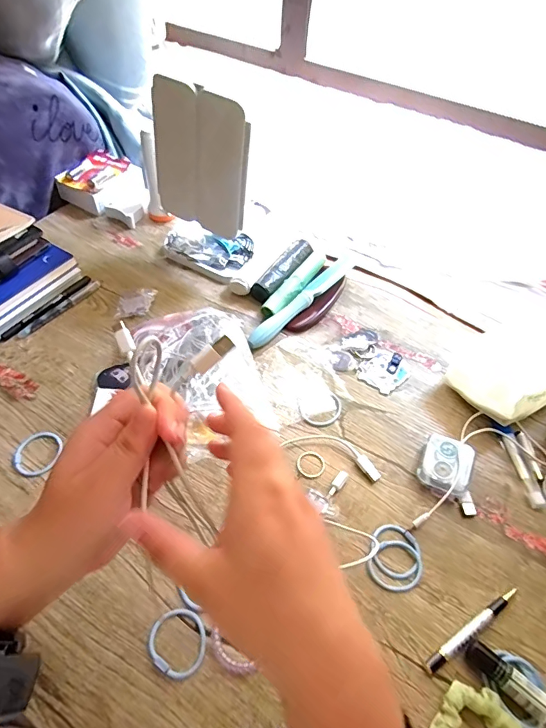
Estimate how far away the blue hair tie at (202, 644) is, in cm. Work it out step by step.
Opposite edges: (177, 608), (177, 681)
Real span across the view ≈ 6.1 cm
Span in pixels = 681 - 608 = 73 px
Focal length ≈ 440 px
Distance = focal length * real span / span in pixels = 440 * 6.1 / 73 = 36.8 cm
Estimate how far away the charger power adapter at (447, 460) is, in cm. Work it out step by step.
Opposite edges: (455, 439), (437, 492)
Real span across the view ≈ 6.0 cm
Span in pixels = sqrt((455 - 437)^2 + (492 - 439)^2) = 56 px
Distance = focal length * real span / span in pixels = 440 * 6.0 / 56 = 47.1 cm
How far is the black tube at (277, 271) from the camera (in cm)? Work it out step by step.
Opposite edges: (307, 242), (253, 298)
Real span across the view ≈ 11.6 cm
Span in pixels = sqrt((307 - 253)^2 + (298 - 242)^2) = 78 px
Distance = focal length * real span / span in pixels = 440 * 11.6 / 78 = 65.4 cm
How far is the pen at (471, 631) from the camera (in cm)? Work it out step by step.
Opposite edges: (426, 671), (517, 590)
Real span across the view ≈ 10.7 cm
Span in pixels = sqrt((517 - 426)^2 + (671 - 590)^2) = 122 px
Distance = focal length * real span / span in pixels = 440 * 10.7 / 122 = 38.6 cm
